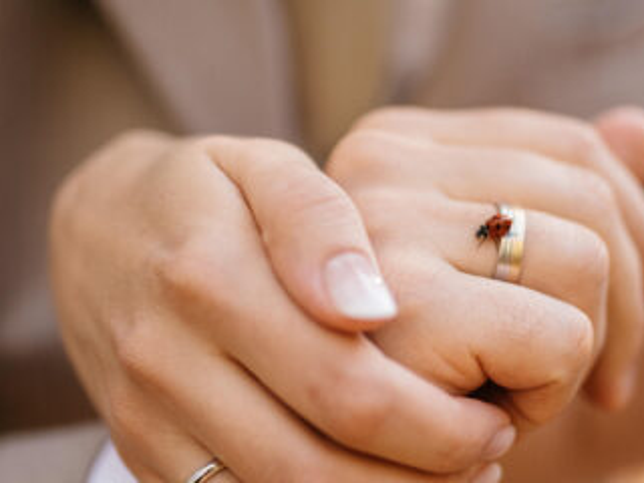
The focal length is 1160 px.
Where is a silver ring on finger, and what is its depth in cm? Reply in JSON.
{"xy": [508, 242], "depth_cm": 28.9}
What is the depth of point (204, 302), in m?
0.270
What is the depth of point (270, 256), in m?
0.273
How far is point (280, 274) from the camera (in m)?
0.268
